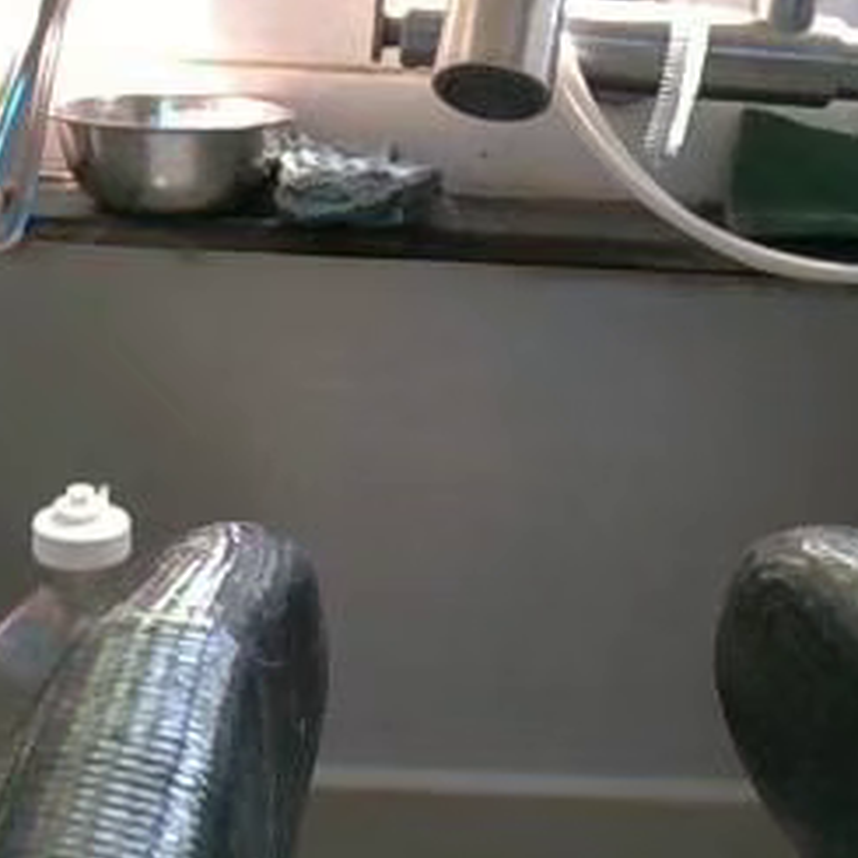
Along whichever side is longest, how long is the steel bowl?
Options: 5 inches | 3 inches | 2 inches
3 inches
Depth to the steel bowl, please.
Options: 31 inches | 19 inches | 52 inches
19 inches
